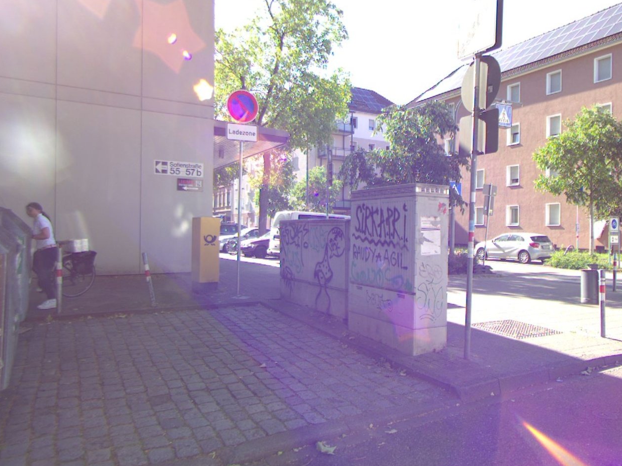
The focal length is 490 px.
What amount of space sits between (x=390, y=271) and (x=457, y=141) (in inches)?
63.9

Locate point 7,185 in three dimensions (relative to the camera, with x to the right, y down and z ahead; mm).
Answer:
(-6060, -911, 10383)

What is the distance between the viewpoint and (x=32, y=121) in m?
10.6

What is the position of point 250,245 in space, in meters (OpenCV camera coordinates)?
(-2.70, 0.56, 22.50)

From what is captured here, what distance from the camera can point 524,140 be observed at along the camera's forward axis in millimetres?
32647

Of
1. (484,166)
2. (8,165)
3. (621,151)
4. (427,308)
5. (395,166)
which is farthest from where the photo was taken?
(484,166)

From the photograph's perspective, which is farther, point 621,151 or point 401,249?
point 621,151

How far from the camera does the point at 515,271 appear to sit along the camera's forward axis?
15.8 metres

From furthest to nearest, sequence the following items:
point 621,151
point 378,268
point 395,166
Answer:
point 621,151, point 395,166, point 378,268

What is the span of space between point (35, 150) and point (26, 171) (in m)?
0.47

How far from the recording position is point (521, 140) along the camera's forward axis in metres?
32.9

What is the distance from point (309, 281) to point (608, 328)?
447cm

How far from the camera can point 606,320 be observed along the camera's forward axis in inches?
281

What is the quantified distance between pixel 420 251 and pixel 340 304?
1.98 metres

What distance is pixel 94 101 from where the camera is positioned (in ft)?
36.3

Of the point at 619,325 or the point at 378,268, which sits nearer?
the point at 378,268

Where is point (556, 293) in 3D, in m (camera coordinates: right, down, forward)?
(5.18, 1.23, 9.94)

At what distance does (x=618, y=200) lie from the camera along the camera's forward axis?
2425 cm

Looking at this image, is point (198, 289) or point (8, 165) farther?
point (8, 165)

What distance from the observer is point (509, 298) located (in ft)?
29.9

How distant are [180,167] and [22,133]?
3146 mm

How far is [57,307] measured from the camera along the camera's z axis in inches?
305

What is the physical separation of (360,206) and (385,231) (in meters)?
0.66
